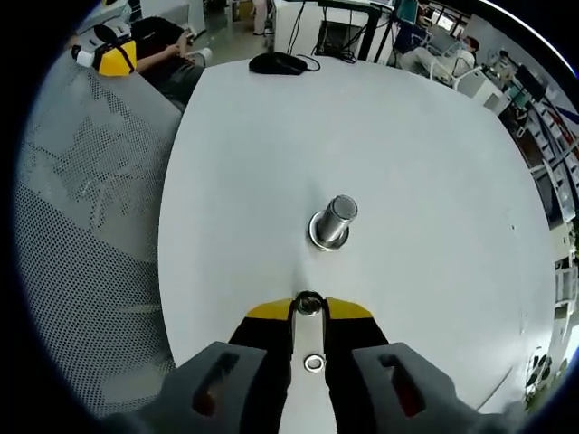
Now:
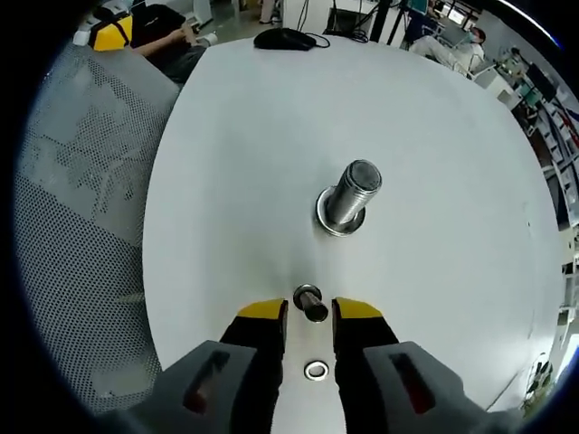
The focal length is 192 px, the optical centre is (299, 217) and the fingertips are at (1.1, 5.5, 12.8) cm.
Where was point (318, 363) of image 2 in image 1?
[315, 357]
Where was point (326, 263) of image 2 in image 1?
[318, 273]
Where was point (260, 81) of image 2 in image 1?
[256, 109]
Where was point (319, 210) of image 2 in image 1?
[311, 230]
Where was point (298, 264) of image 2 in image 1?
[294, 275]
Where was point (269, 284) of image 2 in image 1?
[271, 291]
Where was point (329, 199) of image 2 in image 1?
[320, 221]
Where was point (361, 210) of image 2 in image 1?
[345, 229]
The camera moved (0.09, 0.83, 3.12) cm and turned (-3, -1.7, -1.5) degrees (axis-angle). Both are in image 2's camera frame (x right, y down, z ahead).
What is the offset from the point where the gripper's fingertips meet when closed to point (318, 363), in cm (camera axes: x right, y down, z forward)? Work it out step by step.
Same point in image 1: (315, 357)
Lens distortion: significant, but it mostly cancels in the depth
With the camera's turn undone = (315, 357) rotated by (3, 1.7, 1.5) degrees = (317, 343)
Shift in y = 343 - 363 = -20 px
Pixels from centre = 343 - 217 = 126 px
Depth = (focal length * move down - pixels from centre * move ahead) / shift = (192 * 0.83 - 126 * 3.12) / (-20) = (159.36 - 393.12) / (-20) = -233.76 / (-20) = 11.7 cm
Right of the camera ≈ 1.4 cm
Down from the camera ≈ 11.5 cm
From the fingertips = (right, down, depth) - fingertips = (1.4, 11.5, 11.7) - (1.1, 5.5, 12.8) = (0.3, 6.0, -1.1) cm
Would closing now pinch that exact spot? no
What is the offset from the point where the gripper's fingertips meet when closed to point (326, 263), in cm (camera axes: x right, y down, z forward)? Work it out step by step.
Same point in image 1: (318, 273)
Lens distortion: small
With the camera's turn undone = (318, 273) rotated by (3, 1.7, 1.5) degrees = (322, 263)
Shift in x = 322 - 326 = -4 px, too small to triangulate
Depth by eye ≈ 13.9 cm
Right of the camera ≈ 2.0 cm
Down from the camera ≈ 3.5 cm
From the fingertips = (right, down, depth) - fingertips = (2.0, 3.5, 13.9) - (1.1, 5.5, 12.8) = (0.9, -2.0, 1.1) cm
Would closing now pinch that exact spot? no
